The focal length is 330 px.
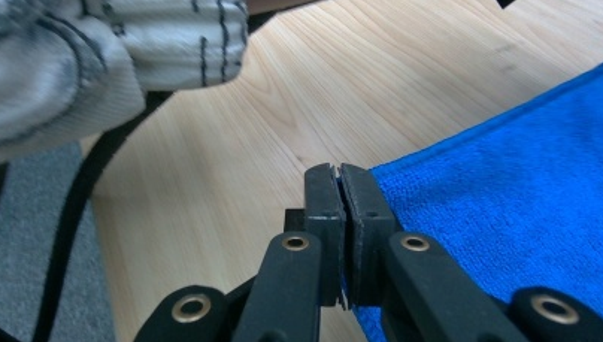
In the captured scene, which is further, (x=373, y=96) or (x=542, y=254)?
(x=373, y=96)

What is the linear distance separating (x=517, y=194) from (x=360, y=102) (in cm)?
11.2

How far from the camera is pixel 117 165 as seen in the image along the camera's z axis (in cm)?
20.2

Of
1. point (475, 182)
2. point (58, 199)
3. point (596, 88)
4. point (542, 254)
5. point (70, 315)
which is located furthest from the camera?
point (58, 199)

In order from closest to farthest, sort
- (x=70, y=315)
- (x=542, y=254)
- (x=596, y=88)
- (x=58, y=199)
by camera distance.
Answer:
(x=542, y=254)
(x=596, y=88)
(x=70, y=315)
(x=58, y=199)

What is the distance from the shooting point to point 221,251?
0.164 metres

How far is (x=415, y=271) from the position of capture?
60 millimetres

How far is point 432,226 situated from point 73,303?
89.3 centimetres

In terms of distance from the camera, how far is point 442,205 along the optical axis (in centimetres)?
16.6

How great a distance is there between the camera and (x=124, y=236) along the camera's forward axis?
172 mm

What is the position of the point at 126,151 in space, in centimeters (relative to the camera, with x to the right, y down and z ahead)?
(-11.2, -1.2, 20.8)

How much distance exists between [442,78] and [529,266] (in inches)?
5.90

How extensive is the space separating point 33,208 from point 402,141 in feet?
3.631

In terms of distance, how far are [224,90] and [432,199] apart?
0.164 m

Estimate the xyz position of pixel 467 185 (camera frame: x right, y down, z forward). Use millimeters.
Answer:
(89, 8, 171)

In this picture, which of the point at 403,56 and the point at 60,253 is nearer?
the point at 60,253

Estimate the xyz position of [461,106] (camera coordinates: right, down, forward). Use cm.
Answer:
(11.1, -4.4, 22.1)

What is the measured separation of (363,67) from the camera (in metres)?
0.252

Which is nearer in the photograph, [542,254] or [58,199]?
[542,254]

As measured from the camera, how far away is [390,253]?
0.220 ft

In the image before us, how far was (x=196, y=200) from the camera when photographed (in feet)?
0.602

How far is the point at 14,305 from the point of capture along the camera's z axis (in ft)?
2.503
